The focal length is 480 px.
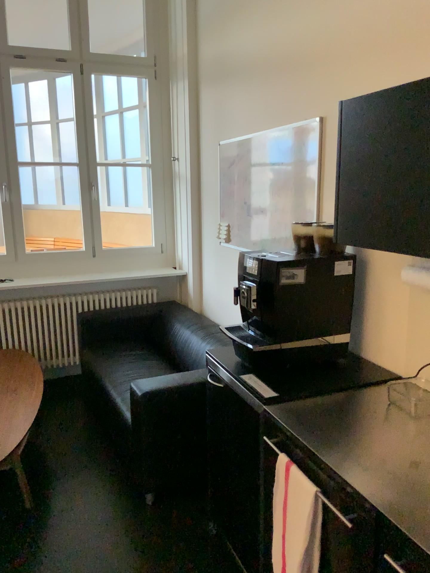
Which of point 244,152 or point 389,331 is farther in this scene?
point 244,152

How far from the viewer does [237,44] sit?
2869 mm

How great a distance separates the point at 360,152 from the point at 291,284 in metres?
0.57

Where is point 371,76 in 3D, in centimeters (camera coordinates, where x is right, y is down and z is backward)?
(60, -78, -182)

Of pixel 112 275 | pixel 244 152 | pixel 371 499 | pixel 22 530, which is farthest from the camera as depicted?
pixel 112 275

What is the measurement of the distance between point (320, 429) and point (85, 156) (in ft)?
10.7

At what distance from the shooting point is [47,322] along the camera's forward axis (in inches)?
156

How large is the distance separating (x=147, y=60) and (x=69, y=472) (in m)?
3.34

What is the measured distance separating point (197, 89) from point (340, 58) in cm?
176

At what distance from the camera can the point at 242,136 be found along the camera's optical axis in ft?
9.53

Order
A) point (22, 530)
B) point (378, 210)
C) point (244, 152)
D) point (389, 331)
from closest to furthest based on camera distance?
point (378, 210)
point (389, 331)
point (22, 530)
point (244, 152)

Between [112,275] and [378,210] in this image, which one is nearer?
[378,210]

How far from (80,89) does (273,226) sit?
2.30m

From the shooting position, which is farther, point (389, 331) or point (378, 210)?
point (389, 331)

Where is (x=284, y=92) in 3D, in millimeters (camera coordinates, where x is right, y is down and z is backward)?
(357, -958, -2416)

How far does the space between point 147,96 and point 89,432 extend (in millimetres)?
2865

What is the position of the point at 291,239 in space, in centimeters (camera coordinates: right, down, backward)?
(39, -21, -242)

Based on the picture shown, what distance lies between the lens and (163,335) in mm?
3719

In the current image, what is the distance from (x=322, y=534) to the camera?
4.22ft

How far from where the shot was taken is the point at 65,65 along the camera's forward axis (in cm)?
381

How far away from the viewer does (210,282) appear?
358cm

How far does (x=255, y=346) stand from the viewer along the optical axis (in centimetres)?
188

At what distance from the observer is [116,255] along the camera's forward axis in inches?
169
